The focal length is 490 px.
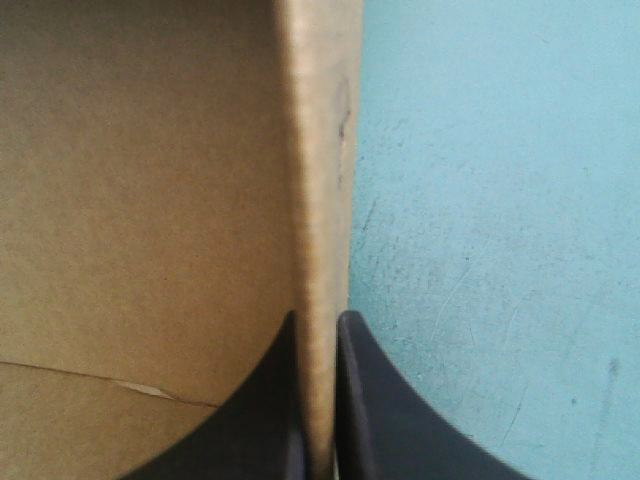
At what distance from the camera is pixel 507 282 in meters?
0.362

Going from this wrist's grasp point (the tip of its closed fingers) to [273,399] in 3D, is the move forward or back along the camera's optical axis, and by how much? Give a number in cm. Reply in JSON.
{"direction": "back", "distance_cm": 4.2}

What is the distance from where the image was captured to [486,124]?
1.310 feet

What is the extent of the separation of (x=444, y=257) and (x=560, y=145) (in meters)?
0.130

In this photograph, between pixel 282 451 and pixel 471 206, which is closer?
pixel 282 451

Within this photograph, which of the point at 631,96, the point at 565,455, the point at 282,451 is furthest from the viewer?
the point at 631,96

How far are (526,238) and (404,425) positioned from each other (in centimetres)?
33.0

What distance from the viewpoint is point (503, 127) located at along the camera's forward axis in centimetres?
39.8

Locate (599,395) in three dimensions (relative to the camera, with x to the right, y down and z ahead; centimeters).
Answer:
(18.9, 12.1, 33.6)

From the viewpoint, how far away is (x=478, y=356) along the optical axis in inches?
13.72

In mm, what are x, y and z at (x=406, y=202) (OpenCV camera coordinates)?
(68, -11, 384)

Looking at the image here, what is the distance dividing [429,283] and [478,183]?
89mm

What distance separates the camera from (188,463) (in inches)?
2.43

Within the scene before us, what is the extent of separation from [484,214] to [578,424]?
0.155 m

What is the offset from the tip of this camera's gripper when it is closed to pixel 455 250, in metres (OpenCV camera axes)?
(0.101, -0.007, 0.249)

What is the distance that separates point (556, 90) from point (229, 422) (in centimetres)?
41.2

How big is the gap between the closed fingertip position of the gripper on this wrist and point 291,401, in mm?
43

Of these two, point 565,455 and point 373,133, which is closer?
point 565,455

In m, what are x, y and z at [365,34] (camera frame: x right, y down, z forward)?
(0.040, -0.157, 0.428)

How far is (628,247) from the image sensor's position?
14.34 inches

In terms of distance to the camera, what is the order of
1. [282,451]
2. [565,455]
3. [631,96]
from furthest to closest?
[631,96], [565,455], [282,451]

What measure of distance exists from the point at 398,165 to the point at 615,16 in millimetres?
229

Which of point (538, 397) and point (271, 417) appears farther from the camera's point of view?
point (538, 397)

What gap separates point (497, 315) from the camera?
35.6cm

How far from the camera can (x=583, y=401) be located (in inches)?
13.23

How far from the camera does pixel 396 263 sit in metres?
0.371

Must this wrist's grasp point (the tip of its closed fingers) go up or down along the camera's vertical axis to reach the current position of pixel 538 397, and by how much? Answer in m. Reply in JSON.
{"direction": "down", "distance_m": 0.091}
